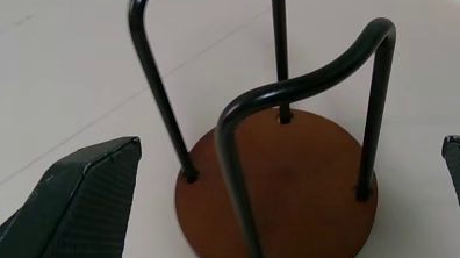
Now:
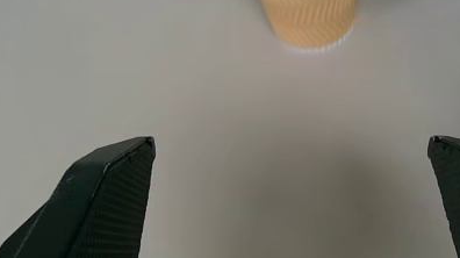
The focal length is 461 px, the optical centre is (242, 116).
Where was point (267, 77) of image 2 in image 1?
[424, 15]
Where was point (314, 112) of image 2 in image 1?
out of view
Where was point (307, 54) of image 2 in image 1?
out of view
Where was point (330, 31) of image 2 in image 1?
out of view
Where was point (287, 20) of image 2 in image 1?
out of view
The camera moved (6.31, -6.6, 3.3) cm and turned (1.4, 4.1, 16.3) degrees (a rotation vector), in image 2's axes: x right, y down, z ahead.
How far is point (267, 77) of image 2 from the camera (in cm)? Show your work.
In image 1: (424, 15)
Lens distortion: small
Without the rotation = (424, 15) rotated by (-1.4, -4.1, -16.3) degrees = (354, -12)
Shift in y = -12 − 77 = -89 px
Pixels from centre = -12 − 116 = -128 px
Depth = (focal length × move down − pixels from centre × move ahead) / shift = (461 × (-6.6) − (-128) × 3.3) / (-89) = (-3042.6 − (-422.4)) / (-89) = -2620.2 / (-89) = 29.4 cm
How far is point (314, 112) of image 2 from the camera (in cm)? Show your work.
In image 1: out of view, so can't triangulate
Estimated depth ≈ 26.2 cm
